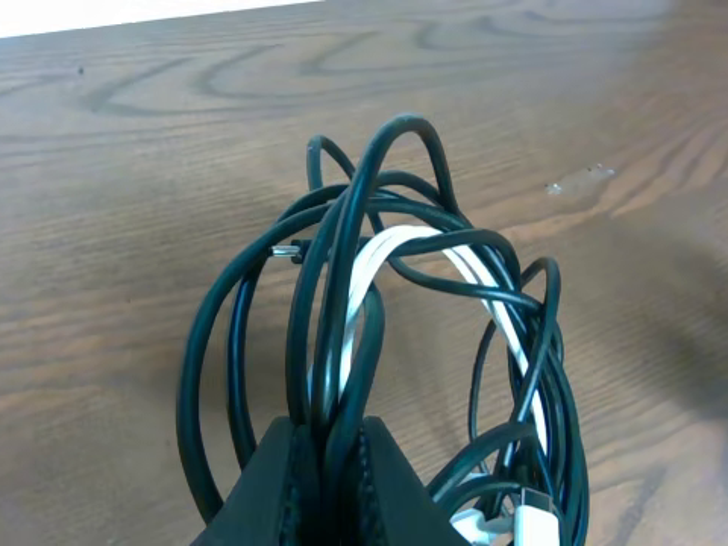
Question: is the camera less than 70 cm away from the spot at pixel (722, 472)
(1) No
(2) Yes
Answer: 2

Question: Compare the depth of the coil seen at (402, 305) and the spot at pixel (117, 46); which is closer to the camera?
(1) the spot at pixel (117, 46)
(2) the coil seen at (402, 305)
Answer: 2

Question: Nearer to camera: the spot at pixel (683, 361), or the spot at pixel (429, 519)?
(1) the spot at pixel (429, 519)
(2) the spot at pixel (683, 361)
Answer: 1

